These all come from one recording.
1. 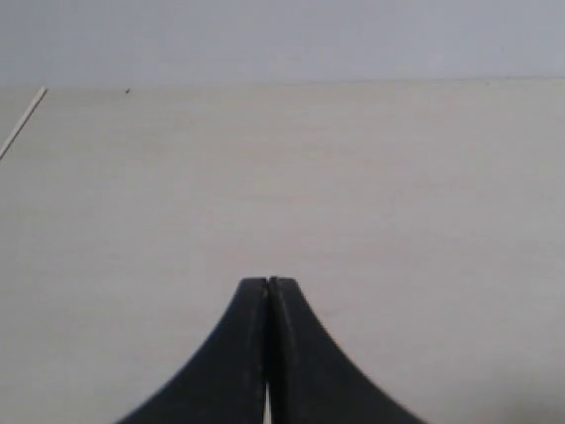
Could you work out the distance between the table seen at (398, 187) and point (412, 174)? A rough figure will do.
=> 1 inch
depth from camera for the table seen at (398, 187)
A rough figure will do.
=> 20 inches
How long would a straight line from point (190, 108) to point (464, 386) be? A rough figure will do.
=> 17 inches
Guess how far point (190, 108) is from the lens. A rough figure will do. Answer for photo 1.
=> 24 inches
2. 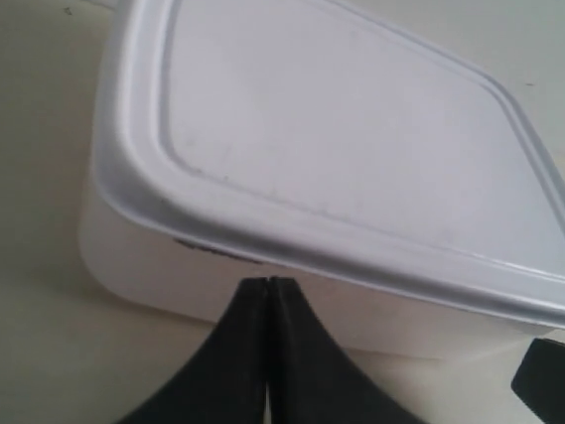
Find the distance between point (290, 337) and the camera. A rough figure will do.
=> 4 inches
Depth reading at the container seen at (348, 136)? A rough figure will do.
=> 6 inches
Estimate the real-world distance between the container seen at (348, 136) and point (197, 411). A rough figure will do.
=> 4 inches
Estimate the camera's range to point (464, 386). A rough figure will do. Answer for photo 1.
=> 15 inches
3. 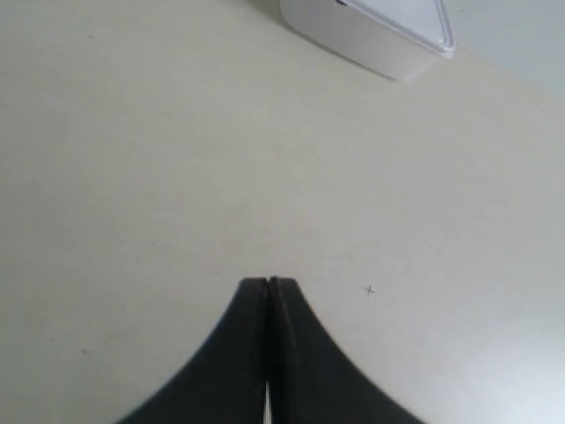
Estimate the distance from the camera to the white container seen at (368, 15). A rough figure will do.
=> 18 inches
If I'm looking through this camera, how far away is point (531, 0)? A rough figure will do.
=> 23 inches
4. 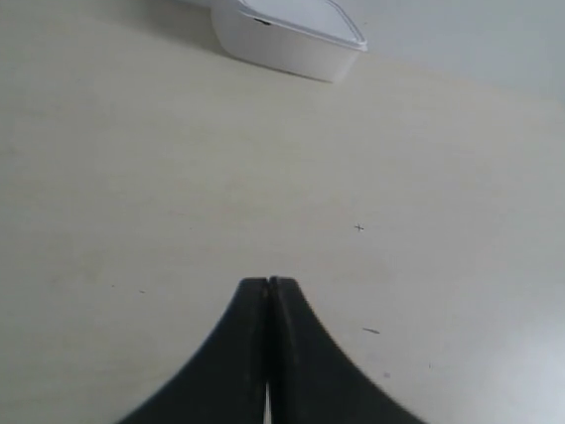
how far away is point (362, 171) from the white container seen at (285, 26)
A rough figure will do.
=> 7 inches
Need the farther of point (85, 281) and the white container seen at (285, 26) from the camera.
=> The white container seen at (285, 26)
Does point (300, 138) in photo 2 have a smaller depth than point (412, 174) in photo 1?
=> Yes
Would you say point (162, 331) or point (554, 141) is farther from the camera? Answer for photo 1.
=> Point (554, 141)
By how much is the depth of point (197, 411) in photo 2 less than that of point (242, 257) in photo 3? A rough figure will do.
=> 10 inches
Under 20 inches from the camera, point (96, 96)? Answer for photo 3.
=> Yes
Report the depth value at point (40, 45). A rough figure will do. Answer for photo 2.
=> 7 inches
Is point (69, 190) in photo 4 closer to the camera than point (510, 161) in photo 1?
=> Yes
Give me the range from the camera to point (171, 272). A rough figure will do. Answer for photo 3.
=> 12 inches
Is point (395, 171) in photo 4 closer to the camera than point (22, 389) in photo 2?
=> No
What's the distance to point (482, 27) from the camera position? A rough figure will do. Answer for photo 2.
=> 10 inches
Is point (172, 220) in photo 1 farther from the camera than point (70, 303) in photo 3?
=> Yes
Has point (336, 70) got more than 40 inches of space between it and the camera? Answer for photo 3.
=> No
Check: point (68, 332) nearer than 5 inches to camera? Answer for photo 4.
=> No
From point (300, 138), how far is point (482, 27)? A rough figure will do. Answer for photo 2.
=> 7 inches
